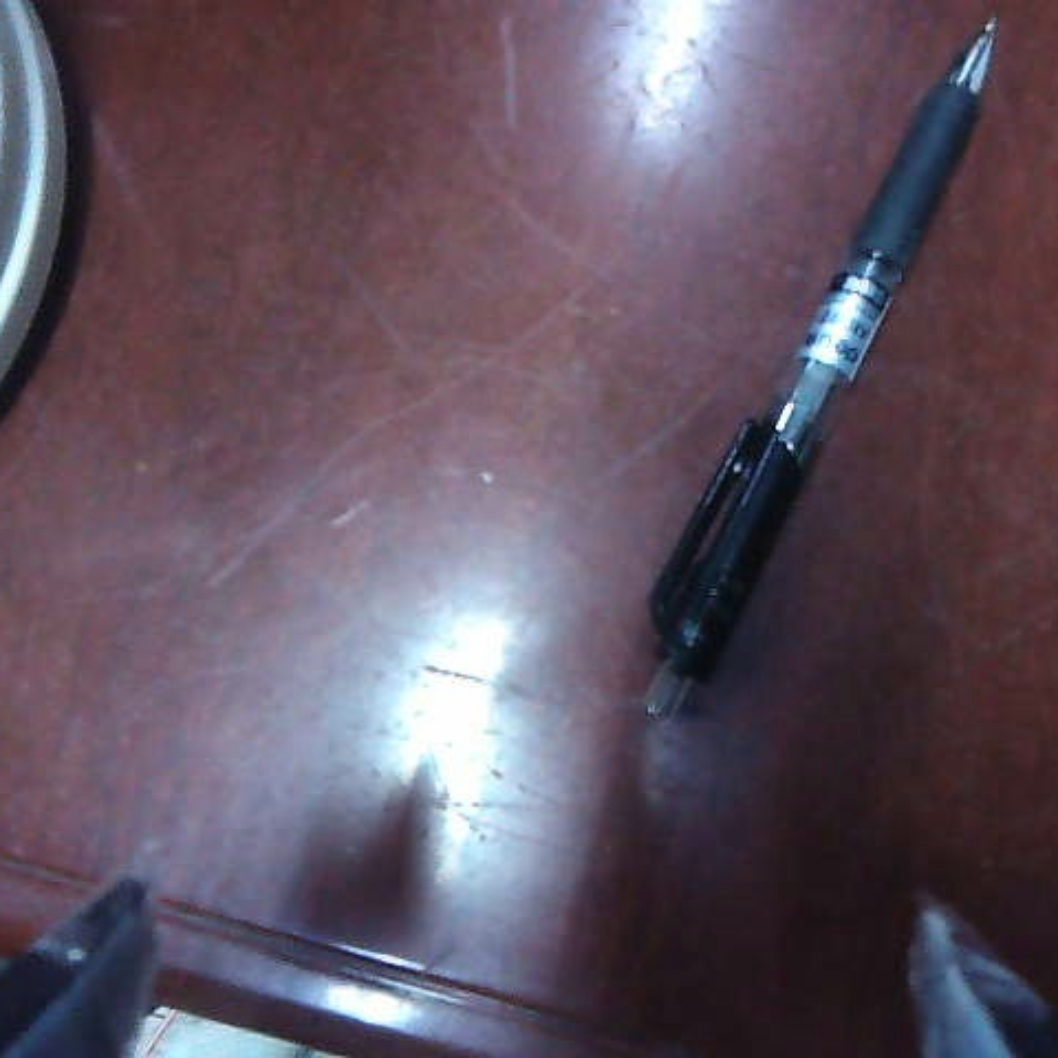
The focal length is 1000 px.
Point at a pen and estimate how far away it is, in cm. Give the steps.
Pixel: (710, 571)
Endpoints: (646, 706), (963, 49)
Apparent size = √((963 - 646)² + (706 - 49)²) = 729 px
Actual size ≈ 14.3 cm
Distance from the camera = focal length × actual size / apparent size = 1000 × 14.3 / 729 = 19.6 cm
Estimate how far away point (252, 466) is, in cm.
18.7
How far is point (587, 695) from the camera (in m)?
0.18
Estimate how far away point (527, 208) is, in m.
0.19
